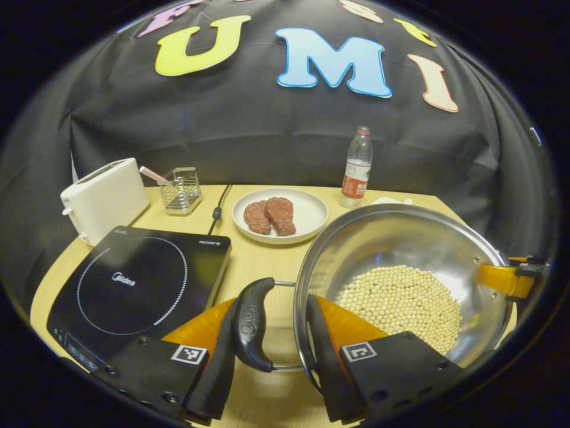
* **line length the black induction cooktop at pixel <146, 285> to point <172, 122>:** 54.2 cm.
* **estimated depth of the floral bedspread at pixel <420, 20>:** Not found.
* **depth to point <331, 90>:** 44.3 cm.
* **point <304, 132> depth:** 52.4 cm.
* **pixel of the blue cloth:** Blue cloth not visible.
